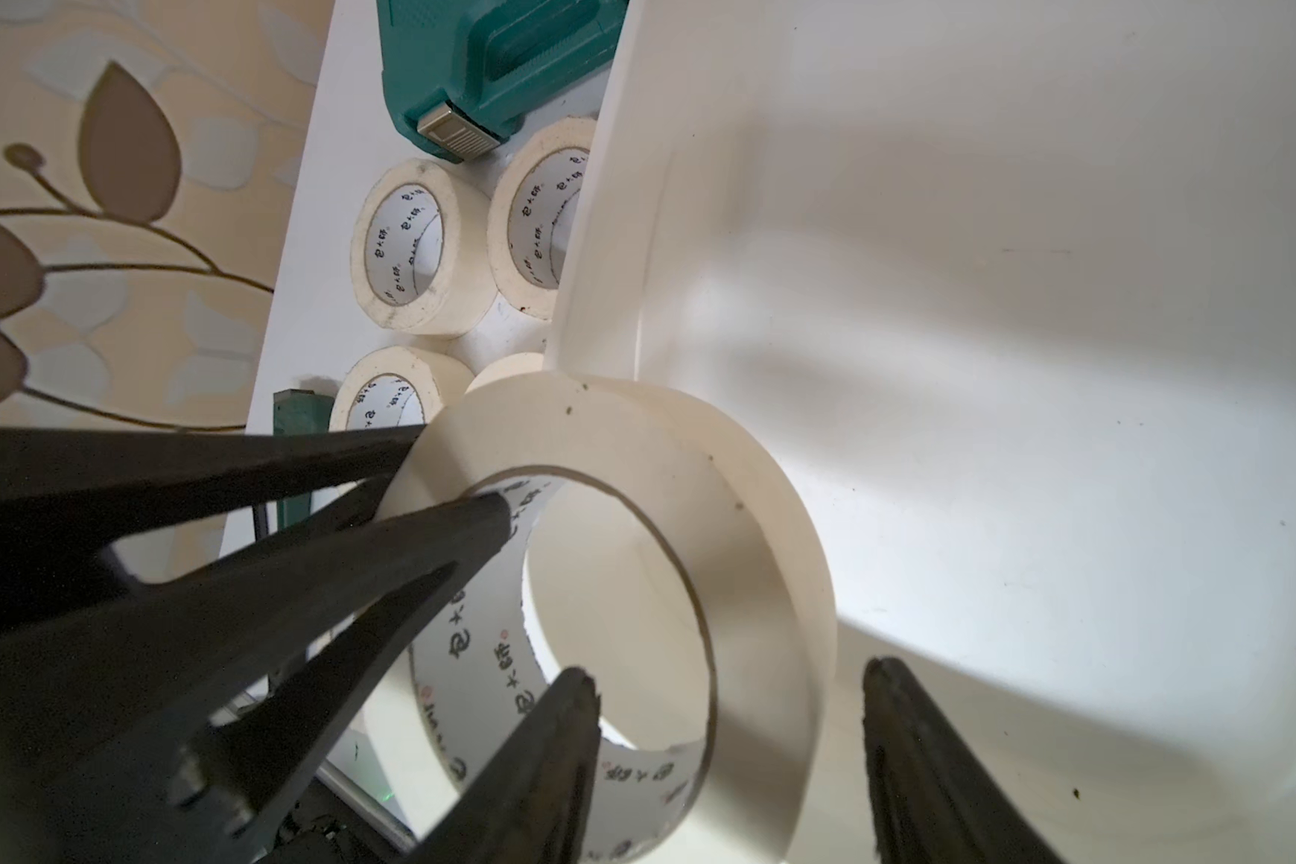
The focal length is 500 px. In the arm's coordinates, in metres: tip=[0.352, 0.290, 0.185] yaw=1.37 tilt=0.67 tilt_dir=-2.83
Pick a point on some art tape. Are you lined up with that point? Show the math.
Art tape: at (698, 801)
Spot straight below the gripper: (725, 693)
Error right in the image: about -0.006 m
Error up in the image: about -0.021 m
Image right, in the arm's axes = (cos(yaw), sin(yaw)) = (cos(1.37), sin(1.37)) = (0.199, 0.980)
Image up, in the arm's axes = (-sin(yaw), cos(yaw)) = (-0.980, 0.199)
Move = error right * image right + error up * image up = -0.006 * (0.199, 0.980) + (-0.021) * (-0.980, 0.199) = (0.019, -0.010) m
Goal = tip + move = (0.352, 0.290) + (0.019, -0.010) = (0.371, 0.280) m
Distance to move = sqrt(0.019^2 + (-0.010)^2) = 0.021 m
Lined up (within 0.02 m)? 0.021 >= 0.02, so no
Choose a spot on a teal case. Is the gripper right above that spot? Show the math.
Teal case: at (489, 41)
Spot straight below the gripper: (725, 693)
Error right in the image: about -0.203 m
Error up in the image: about 0.288 m
Image right, in the arm's axes = (cos(yaw), sin(yaw)) = (cos(1.37), sin(1.37)) = (0.199, 0.980)
Image up, in the arm's axes = (-sin(yaw), cos(yaw)) = (-0.980, 0.199)
Move = error right * image right + error up * image up = -0.203 * (0.199, 0.980) + 0.288 * (-0.980, 0.199) = (-0.323, -0.142) m
Goal = tip + move = (0.352, 0.290) + (-0.323, -0.142) = (0.029, 0.148) m
Distance to move = sqrt((-0.323)^2 + (-0.142)^2) = 0.353 m
Lined up (within 0.02 m)? 0.353 >= 0.02, so no
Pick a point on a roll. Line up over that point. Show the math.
Roll: at (539, 187)
Spot straight below the gripper: (725, 693)
Error right in the image: about -0.175 m
Error up in the image: about 0.203 m
Image right, in the arm's axes = (cos(yaw), sin(yaw)) = (cos(1.37), sin(1.37)) = (0.199, 0.980)
Image up, in the arm's axes = (-sin(yaw), cos(yaw)) = (-0.980, 0.199)
Move = error right * image right + error up * image up = -0.175 * (0.199, 0.980) + 0.203 * (-0.980, 0.199) = (-0.234, -0.131) m
Goal = tip + move = (0.352, 0.290) + (-0.234, -0.131) = (0.118, 0.159) m
Distance to move = sqrt((-0.234)^2 + (-0.131)^2) = 0.268 m
Lined up to begin with (within 0.02 m)? 0.268 >= 0.02, so no
